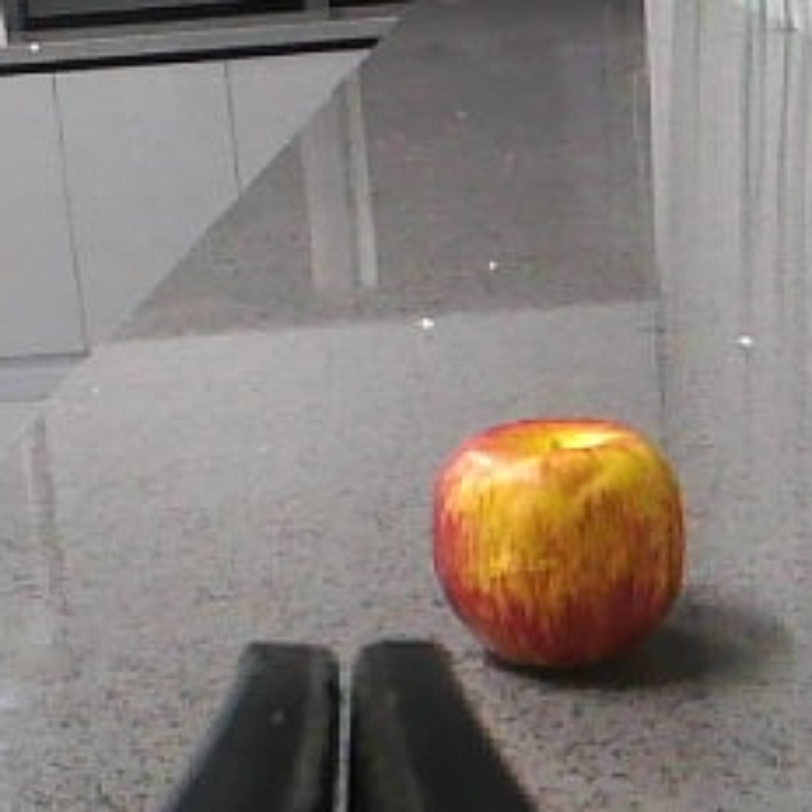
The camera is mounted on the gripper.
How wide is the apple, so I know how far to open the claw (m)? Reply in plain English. The apple is roughly 0.069 m across.
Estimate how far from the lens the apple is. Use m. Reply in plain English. The apple sits 0.466 m from the camera.
